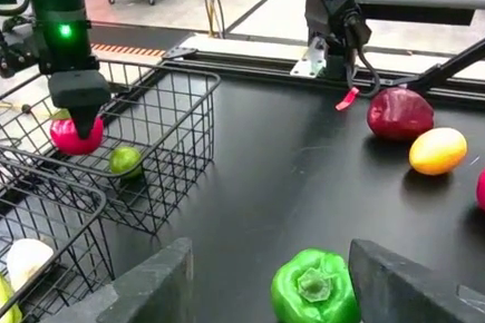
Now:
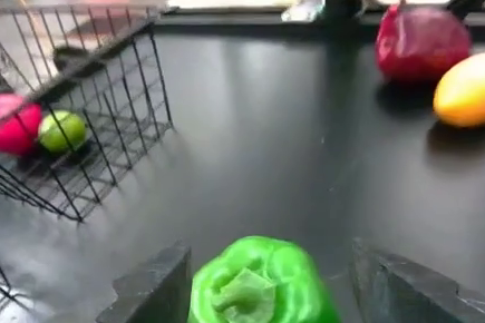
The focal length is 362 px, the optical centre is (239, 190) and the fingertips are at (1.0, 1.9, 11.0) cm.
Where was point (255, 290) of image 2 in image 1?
[320, 279]
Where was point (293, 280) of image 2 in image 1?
[339, 275]
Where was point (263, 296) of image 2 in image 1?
[324, 283]
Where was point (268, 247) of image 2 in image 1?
[323, 256]
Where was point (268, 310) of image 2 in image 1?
[327, 291]
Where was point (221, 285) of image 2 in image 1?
[296, 276]
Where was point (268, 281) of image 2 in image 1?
[325, 275]
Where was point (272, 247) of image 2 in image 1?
[325, 256]
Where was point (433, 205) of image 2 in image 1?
[408, 228]
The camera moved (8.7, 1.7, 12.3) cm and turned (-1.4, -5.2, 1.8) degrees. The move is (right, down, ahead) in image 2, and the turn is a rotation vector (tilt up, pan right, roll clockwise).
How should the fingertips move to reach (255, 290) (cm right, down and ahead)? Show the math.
Same point in image 1: (320, 279)
Lens distortion: small
With the camera's turn undone = (320, 279) rotated by (1.4, 5.2, -1.8) degrees = (357, 269)
Shift in x = 357 - 255 = 102 px
Pixels from centre = 357 - 239 = 118 px
Depth = (focal length * move right - pixels from centre * move ahead) / shift = (362 * 8.7 - 118 * 12.3) / 102 = (3149.4 - 1451.4) / 102 = 1698 / 102 = 16.6 cm
Right of the camera = (x - centre x) * depth / focal length = (255 - 239) * 16.6 / 362 = 0.7 cm
Down from the camera = (y - centre y) * depth / focal length = (290 - 190) * 16.6 / 362 = 4.6 cm
Offset = (right, down, depth) - fingertips = (0.7, 4.6, 16.6) - (1.0, 1.9, 11.0) = (-0.3, 2.7, 5.6) cm
Between the fingers? no
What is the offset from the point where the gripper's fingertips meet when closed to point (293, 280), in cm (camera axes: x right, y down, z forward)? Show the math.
Same point in image 1: (339, 275)
Lens distortion: small
With the camera's turn undone = (339, 275) rotated by (1.4, 5.2, -1.8) degrees = (377, 264)
Shift in x = 377 - 293 = 84 px
Pixels from centre = 377 - 239 = 138 px
Depth = (focal length * move right - pixels from centre * move ahead) / shift = (362 * 8.7 - 138 * 12.3) / 84 = (3149.4 - 1697.4) / 84 = 1452 / 84 = 17.3 cm
Right of the camera = (x - centre x) * depth / focal length = (293 - 239) * 17.3 / 362 = 2.6 cm
Down from the camera = (y - centre y) * depth / focal length = (280 - 190) * 17.3 / 362 = 4.3 cm
Offset = (right, down, depth) - fingertips = (2.6, 4.3, 17.3) - (1.0, 1.9, 11.0) = (1.6, 2.4, 6.3) cm
Between the fingers? no
